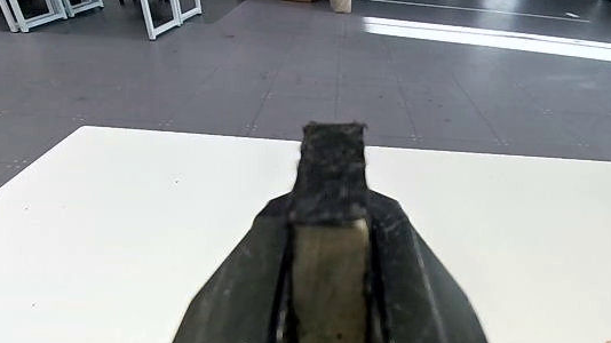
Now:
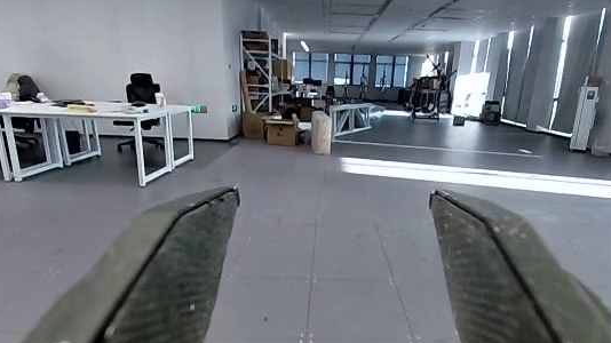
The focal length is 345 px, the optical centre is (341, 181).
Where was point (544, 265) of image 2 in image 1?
on the gripper
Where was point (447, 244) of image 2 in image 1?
on the gripper
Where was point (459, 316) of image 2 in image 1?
on the gripper
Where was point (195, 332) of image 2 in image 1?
on the gripper
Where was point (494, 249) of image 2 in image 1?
on the gripper
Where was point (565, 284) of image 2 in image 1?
on the gripper
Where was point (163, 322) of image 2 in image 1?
on the gripper
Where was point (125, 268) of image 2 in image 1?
on the gripper
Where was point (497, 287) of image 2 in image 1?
on the gripper
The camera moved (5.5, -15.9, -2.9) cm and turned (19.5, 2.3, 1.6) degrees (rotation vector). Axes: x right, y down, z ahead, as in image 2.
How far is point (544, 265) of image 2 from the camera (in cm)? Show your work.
Same point in image 1: it moves with the camera, so can't triangulate
Depth ≈ 6.0 cm
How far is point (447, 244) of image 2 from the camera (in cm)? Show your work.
Same point in image 1: it moves with the camera, so can't triangulate
Depth ≈ 8.6 cm
